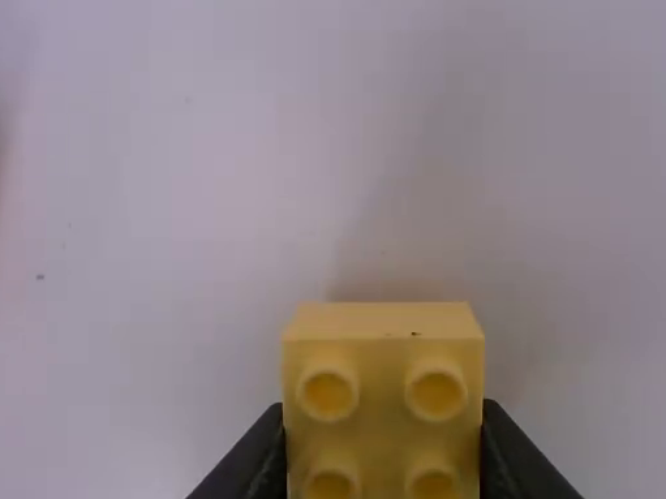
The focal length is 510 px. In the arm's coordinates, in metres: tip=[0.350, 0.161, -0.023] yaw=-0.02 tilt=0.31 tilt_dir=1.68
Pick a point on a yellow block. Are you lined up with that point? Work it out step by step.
Yellow block: at (383, 448)
Where the gripper would land: (385, 431)
Gap right in the image ≈ 0.001 m
Gap up in the image ≈ 0.004 m
Image right, in the arm's axes = (cos(yaw), sin(yaw)) = (cos(-0.02), sin(-0.02)) = (1.000, -0.020)
Image up, in the arm's axes = (-sin(yaw), cos(yaw)) = (0.020, 1.000)
Move = gap right × image right + gap up × image up = 0.001 × (1.000, -0.020) + 0.004 × (0.020, 1.000) = (0.001, 0.004) m
New position = tip + move = (0.350, 0.161) + (0.001, 0.004) = (0.351, 0.165) m
Distance to move = √(0.001² + 0.004²) = 0.004 m
Lined up (within 0.02 m)? 0.004 < 0.02, so yes
